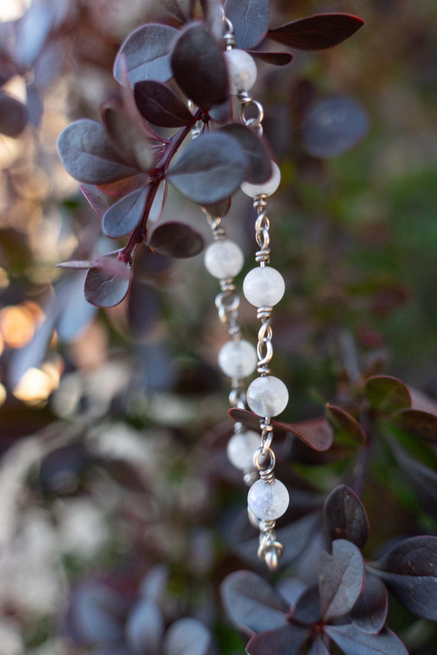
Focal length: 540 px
For a two-finger grasp, how wide is the twisted wire loop at (x=262, y=230)?
=> It's about 0.2 cm across.
Please estimate the real-world length of the twisted wire loop at (x=262, y=230), taking its longest visible dimension.
=> About 1.1 cm, I think.
What's the camera depth reading for the reddish branch stem at (x=154, y=189)?
=> It's about 7.6 cm away.
